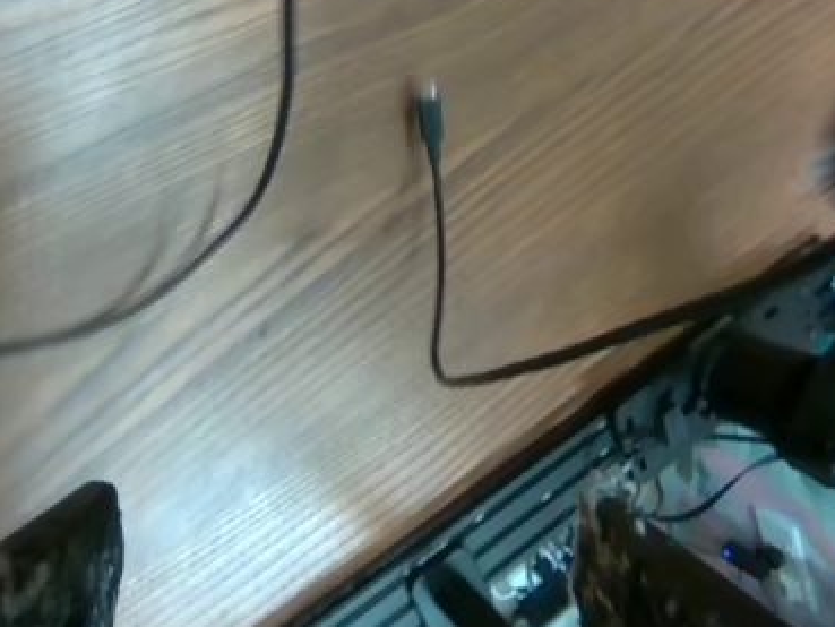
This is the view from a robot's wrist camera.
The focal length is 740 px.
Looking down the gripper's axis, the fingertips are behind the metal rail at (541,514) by 29 centimeters.
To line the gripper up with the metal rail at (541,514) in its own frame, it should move 12 centimeters to the right and 29 centimeters down.
